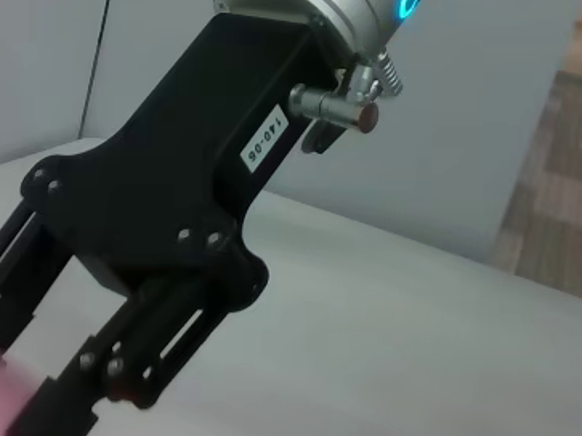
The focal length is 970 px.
nearer of the point at 146,117 and the point at 247,340	point at 146,117
nearer the camera, the point at 299,428 or the point at 454,34	point at 299,428
depth reading for the point at 13,101 (cm)	74
viewer distance to the point at 332,191 (cm)	84
point-to-point distance the point at 441,138–the point at 454,34 (cm)	9
distance the point at 332,191 to the point at 13,101 (cm)	28
the point at 441,138 camera depth (cm)	81
line length the point at 247,340 to the point at 146,117 (cm)	32
